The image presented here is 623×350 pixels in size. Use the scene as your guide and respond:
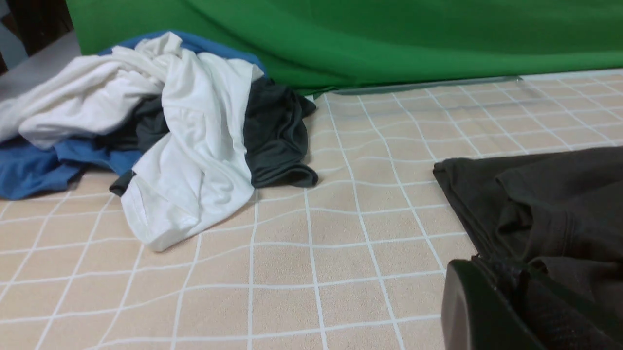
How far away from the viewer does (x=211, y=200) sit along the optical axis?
1.324 ft

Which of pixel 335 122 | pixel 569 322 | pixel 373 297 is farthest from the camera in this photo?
pixel 335 122

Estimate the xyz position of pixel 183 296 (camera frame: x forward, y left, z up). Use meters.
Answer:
(0.316, 0.093, -0.083)

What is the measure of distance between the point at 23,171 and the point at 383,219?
362mm

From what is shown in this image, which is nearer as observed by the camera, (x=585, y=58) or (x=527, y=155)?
(x=527, y=155)

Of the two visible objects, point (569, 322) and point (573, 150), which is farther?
point (573, 150)

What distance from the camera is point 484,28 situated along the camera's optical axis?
0.60m

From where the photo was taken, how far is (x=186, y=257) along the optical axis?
352 millimetres

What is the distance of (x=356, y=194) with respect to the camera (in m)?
0.41

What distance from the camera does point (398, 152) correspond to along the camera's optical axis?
0.47 metres

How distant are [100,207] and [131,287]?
0.12 metres

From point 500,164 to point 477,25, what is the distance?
10.77 inches

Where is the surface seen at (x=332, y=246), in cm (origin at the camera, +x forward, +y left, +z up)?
(35.0, -1.5, -5.3)

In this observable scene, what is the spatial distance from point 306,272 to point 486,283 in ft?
0.78

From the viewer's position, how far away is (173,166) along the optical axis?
1.381ft

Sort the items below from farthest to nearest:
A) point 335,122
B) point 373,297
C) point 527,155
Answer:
point 335,122 > point 527,155 > point 373,297

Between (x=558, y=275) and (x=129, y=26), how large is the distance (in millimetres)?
592

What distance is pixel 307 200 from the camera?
40.2 cm

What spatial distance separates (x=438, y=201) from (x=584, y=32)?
0.41 meters

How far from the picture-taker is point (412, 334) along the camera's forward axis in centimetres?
27.8

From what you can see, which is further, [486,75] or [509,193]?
[486,75]

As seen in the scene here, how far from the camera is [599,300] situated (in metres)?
0.25

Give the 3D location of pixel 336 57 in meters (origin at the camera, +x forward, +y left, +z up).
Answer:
(0.606, -0.032, 0.170)
